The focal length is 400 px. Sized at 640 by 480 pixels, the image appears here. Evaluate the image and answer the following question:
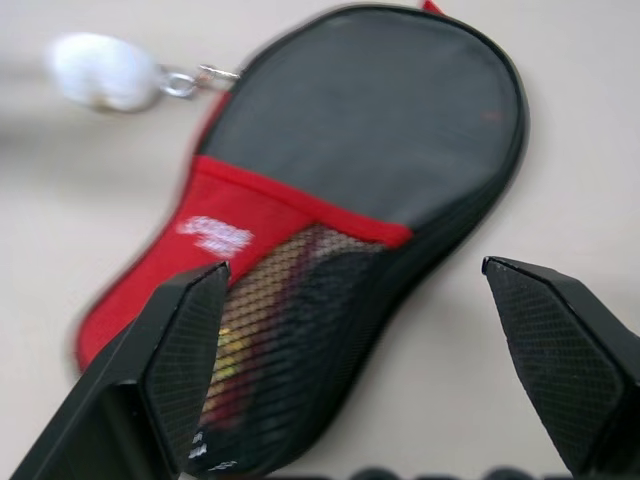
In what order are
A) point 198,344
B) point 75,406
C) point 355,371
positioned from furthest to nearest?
1. point 355,371
2. point 198,344
3. point 75,406

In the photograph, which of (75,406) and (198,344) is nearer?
(75,406)

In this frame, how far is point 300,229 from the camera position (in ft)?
0.622

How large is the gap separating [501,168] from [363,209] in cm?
7.4

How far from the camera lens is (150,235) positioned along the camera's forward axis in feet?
0.699

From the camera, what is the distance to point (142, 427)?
6.1cm

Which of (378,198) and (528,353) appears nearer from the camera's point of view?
(528,353)

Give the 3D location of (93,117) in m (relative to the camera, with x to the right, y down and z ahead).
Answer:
(-0.155, -0.086, 0.275)

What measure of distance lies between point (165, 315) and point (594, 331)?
73 millimetres

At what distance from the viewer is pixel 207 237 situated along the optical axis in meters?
0.193

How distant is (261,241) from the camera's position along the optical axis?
0.188 m

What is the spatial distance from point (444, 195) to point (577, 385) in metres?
0.136

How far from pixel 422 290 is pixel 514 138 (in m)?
0.100

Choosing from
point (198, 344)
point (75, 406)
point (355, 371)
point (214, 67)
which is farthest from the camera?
point (214, 67)

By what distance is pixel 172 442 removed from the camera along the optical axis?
0.216 ft

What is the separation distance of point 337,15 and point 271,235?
182mm

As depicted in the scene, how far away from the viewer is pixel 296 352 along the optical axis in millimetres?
163

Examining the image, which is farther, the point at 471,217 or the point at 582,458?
the point at 471,217

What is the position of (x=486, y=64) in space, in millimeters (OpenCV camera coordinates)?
(102, -104, 232)

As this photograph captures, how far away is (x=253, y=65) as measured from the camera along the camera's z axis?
0.267 metres

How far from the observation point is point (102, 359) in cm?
6.3

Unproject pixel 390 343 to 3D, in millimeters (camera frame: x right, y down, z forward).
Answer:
(32, 44, 166)
